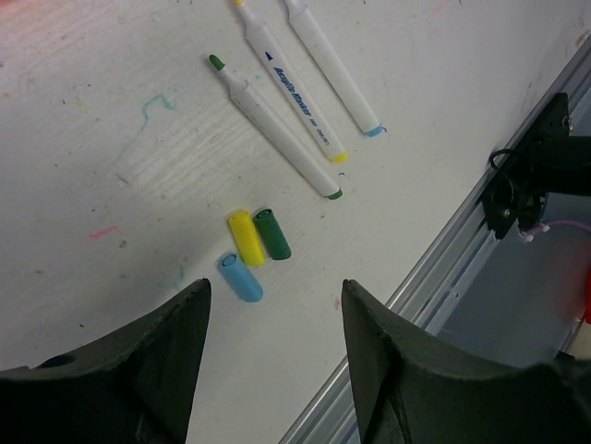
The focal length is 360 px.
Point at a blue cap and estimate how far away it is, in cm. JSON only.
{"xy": [233, 268], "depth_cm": 19.6}
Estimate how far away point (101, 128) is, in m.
0.149
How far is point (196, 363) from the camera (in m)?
0.121
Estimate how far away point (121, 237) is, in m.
0.163
